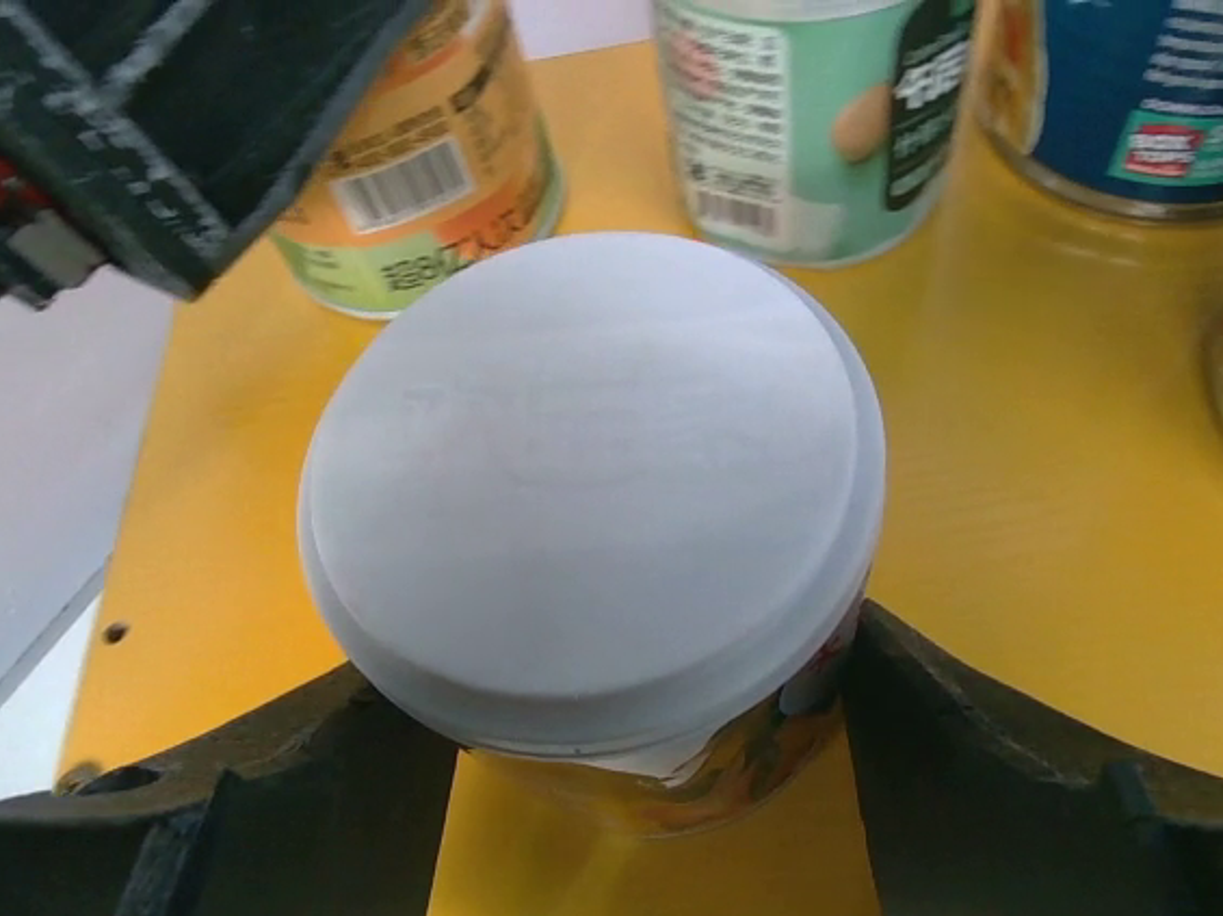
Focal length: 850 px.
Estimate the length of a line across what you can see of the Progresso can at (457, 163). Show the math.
Actual size ≈ 6.9 cm
Endpoints: (353, 313), (524, 68)
Apparent size = √((524 − 353)² + (313 − 68)²) = 299 px
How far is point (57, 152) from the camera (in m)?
0.096
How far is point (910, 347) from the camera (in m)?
0.183
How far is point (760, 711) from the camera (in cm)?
10.3
